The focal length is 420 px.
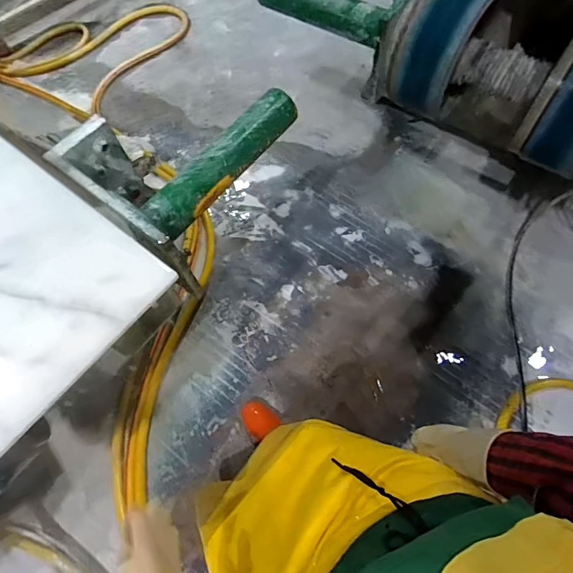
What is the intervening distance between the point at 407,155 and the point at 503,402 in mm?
971

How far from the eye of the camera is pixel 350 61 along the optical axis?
5.638 feet

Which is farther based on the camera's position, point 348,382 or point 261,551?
point 348,382

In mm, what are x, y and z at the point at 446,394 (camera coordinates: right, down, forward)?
(475, 321, 1246)

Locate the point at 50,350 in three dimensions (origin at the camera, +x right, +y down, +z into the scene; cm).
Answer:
(-31.7, 8.6, 56.2)

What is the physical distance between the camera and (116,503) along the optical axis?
1150 mm

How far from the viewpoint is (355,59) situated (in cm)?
169.8

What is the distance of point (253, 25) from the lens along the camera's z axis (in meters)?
2.114

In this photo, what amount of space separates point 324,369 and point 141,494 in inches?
24.56

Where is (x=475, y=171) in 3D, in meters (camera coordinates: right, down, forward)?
(0.707, -0.432, 1.567)

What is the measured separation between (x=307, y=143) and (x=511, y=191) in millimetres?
808

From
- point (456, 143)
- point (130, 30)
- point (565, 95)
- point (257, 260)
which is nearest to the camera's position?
point (565, 95)

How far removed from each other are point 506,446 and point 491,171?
1327 millimetres

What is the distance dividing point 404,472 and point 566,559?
0.337 meters

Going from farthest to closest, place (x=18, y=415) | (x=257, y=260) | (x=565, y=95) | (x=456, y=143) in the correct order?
(x=456, y=143) → (x=257, y=260) → (x=565, y=95) → (x=18, y=415)

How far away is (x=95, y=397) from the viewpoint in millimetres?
1212

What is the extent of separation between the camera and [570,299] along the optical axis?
1.284m

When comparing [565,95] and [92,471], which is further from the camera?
[92,471]

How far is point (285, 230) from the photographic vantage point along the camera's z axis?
1.532 m

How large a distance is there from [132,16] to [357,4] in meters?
1.592

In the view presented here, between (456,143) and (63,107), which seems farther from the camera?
(63,107)

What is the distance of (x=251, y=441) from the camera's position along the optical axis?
3.966ft

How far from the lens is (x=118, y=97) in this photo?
1836mm
